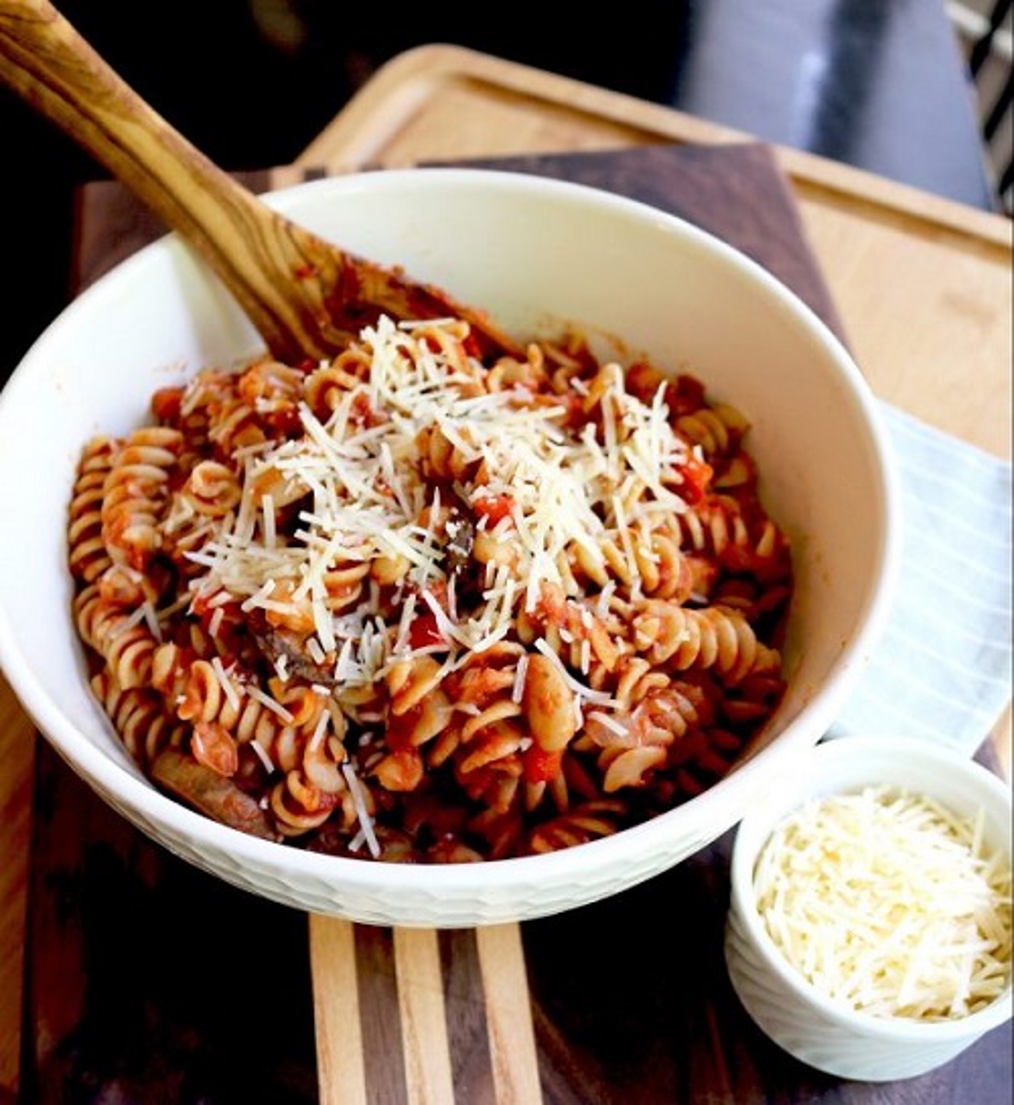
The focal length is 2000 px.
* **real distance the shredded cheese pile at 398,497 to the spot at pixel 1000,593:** 21.7 centimetres.
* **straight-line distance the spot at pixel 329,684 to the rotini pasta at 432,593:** 3.7 centimetres.
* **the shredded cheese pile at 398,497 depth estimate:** 55.0 centimetres.
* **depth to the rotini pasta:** 52.8 centimetres.
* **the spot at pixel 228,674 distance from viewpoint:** 53.3 centimetres.
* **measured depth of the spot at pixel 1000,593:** 65.0 centimetres.
